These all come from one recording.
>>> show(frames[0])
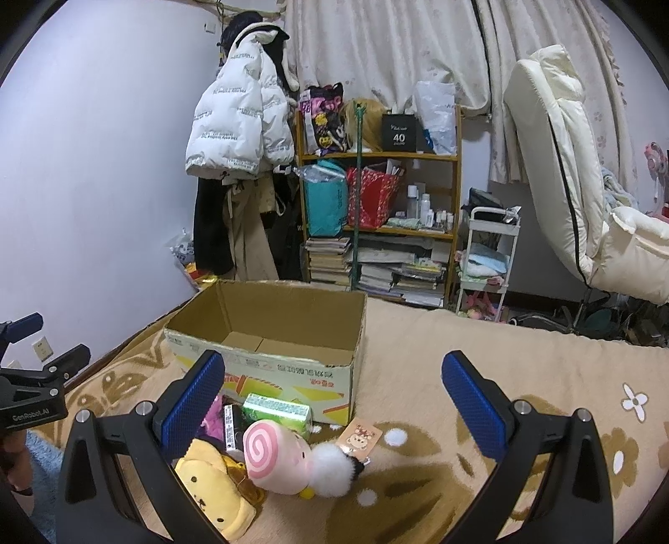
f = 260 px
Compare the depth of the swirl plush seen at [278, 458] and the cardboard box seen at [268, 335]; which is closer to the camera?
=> swirl plush
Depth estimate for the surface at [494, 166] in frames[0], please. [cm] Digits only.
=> 92.6
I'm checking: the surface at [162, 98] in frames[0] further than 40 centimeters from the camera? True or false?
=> true
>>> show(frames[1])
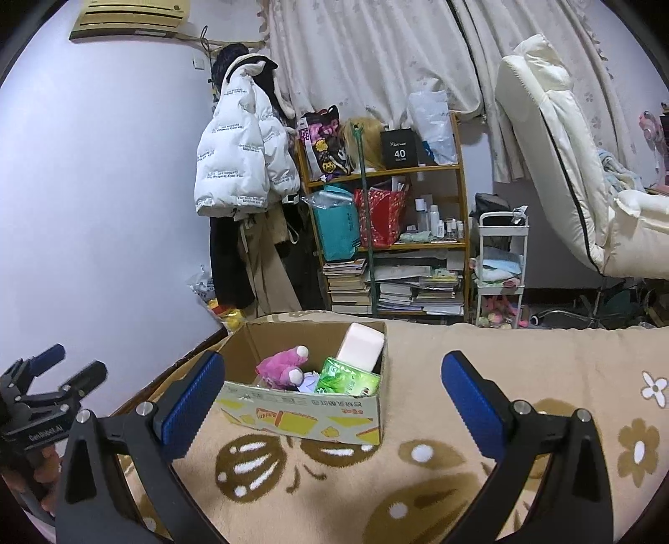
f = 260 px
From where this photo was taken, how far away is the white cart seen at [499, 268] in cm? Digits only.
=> 83.8
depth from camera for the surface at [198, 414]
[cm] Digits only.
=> 7.6
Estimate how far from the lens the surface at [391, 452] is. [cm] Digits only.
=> 27.3
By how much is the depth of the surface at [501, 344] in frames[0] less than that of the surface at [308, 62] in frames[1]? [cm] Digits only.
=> 63.8
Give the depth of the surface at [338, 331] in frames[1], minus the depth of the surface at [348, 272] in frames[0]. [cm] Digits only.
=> -80.5
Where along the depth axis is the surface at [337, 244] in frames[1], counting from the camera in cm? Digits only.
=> 112.8
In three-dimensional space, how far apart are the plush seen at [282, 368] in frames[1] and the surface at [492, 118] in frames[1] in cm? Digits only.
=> 123.7
